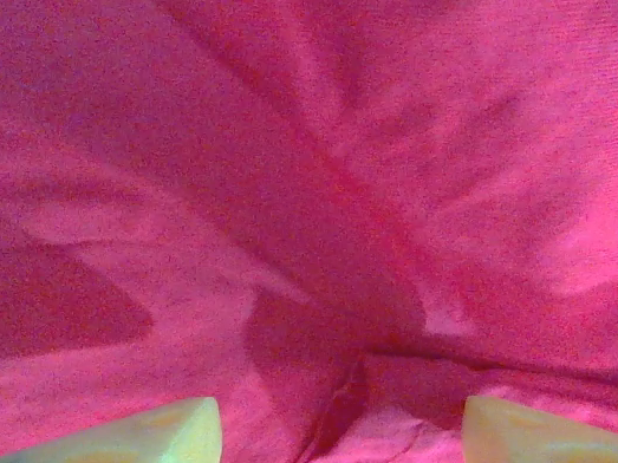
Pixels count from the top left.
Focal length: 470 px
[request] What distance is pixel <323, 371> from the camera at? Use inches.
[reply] About 3.9 inches.
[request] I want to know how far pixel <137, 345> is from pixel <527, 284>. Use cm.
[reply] About 8.2 centimetres.
